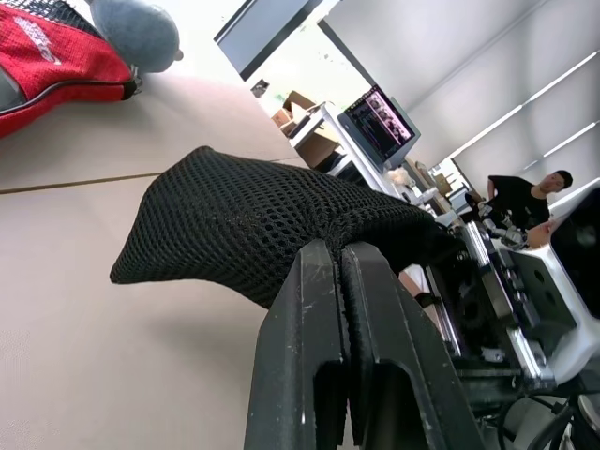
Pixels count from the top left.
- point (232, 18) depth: 113.2 centimeters.
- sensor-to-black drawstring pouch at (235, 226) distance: 11.7 centimeters.
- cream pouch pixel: No cream pouch in view.
